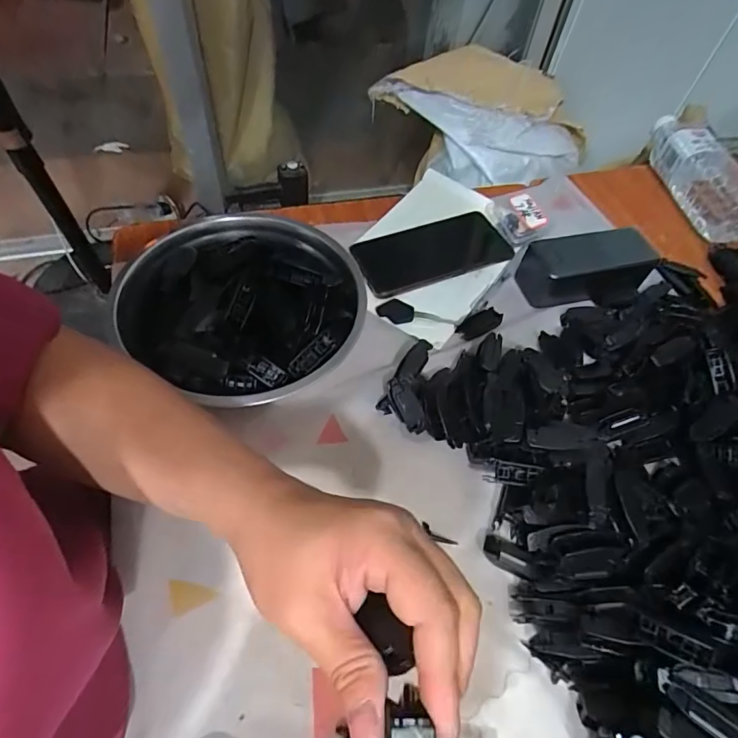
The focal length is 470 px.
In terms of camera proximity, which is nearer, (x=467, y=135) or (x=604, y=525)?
(x=604, y=525)

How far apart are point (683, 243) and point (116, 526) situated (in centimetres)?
63.9

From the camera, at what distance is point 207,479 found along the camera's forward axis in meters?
0.226

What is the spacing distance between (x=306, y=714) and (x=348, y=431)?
0.633ft

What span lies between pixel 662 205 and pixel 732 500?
0.349m

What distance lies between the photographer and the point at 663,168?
59.6 centimetres

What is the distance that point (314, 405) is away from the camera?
400mm

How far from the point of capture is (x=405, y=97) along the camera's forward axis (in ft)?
3.467

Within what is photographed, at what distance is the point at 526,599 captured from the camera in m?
0.327

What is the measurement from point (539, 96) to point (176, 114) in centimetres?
86.6

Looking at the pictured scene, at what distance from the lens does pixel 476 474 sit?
0.382 meters

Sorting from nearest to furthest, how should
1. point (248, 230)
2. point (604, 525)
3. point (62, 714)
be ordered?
1. point (62, 714)
2. point (604, 525)
3. point (248, 230)

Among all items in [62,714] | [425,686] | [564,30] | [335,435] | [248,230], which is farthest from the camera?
[564,30]

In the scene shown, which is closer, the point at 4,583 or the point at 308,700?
the point at 4,583

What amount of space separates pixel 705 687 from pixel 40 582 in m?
0.350

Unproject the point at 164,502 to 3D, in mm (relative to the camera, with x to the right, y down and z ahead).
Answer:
(-109, 71, 250)

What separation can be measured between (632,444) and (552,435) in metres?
0.094

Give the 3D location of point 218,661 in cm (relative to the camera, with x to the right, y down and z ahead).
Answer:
(-9.6, 18.6, 29.9)

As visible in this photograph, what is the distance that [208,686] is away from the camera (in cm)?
29.2

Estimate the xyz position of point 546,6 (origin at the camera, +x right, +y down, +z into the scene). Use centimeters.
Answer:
(37.5, -76.4, 99.1)

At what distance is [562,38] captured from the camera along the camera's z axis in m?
1.033

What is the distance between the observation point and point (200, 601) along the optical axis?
0.312m

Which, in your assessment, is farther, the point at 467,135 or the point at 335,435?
the point at 467,135
